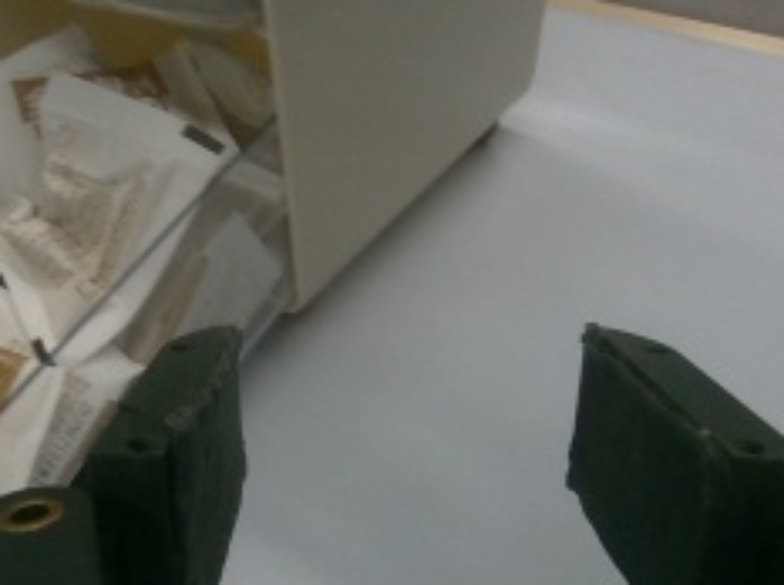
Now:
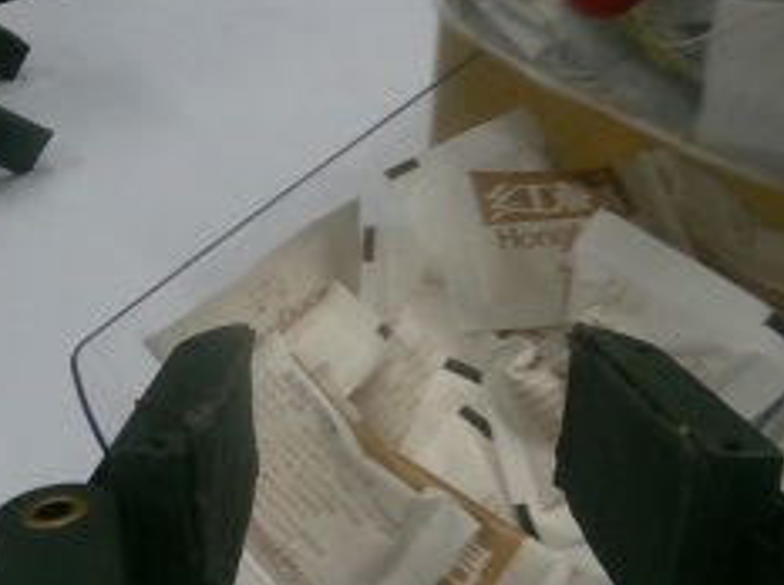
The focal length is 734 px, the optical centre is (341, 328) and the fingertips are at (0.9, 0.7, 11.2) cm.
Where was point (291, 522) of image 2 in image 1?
out of view
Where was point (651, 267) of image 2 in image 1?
[97, 110]
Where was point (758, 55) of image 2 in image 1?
out of view
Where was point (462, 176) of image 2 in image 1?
[7, 86]
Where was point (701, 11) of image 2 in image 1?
out of view
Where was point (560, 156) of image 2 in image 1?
[105, 58]
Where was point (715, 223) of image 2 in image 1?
[231, 89]
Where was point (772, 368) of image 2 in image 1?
[191, 169]
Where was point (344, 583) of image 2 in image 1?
out of view
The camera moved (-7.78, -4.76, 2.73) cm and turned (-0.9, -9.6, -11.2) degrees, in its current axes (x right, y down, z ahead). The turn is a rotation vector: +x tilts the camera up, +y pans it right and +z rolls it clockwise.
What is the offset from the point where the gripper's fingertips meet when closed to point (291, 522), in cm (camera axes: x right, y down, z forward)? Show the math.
Match in image 1: out of view, so can't triangulate
Depth by eye ≈ 15.2 cm
Right of the camera = (x - centre x) * depth / focal length = (291 - 341) * 15.2 / 734 = -1.0 cm
Down from the camera = (y - centre y) * depth / focal length = (522 - 328) * 15.2 / 734 = 4.0 cm
Offset = (right, down, depth) - fingertips = (-1.0, 4.0, 15.2) - (0.9, 0.7, 11.2) = (-1.9, 3.3, 4.0) cm
Between the fingers? no
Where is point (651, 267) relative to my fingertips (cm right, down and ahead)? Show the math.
Match in image 1: (97, 110)
Lens distortion: small
Without the rotation = (97, 110) rotated by (0.9, 9.6, 11.2) degrees = (272, 75)
Disparity in x = 272 - 651 = -379 px
Pixels from centre = 272 - 341 = -69 px
Depth = (focal length * move right - pixels from centre * move ahead) / disparity = (734 * (-7.78) - (-69) * 2.73) / (-379) = (-5710.52 - (-188.37)) / (-379) = -5522.15 / (-379) = 14.6 cm
Right of the camera = (x - centre x) * depth / focal length = (651 - 341) * 14.6 / 734 = 6.2 cm
Down from the camera = (y - centre y) * depth / focal length = (267 - 328) * 14.6 / 734 = -1.2 cm
Offset = (right, down, depth) - fingertips = (6.2, -1.2, 14.6) - (0.9, 0.7, 11.2) = (5.3, -1.9, 3.4) cm
Between the fingers? no
